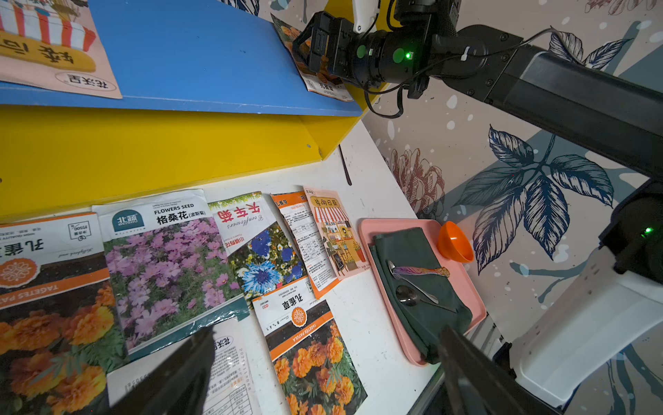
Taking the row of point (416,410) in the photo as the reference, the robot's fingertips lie above it.
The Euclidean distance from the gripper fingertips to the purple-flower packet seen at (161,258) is 10in.
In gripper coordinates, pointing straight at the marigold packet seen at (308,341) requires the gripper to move down.
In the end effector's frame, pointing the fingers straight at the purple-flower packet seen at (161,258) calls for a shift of 7in left and 3in down.
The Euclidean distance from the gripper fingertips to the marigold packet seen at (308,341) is 10in.
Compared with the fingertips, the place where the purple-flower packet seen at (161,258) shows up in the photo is higher.
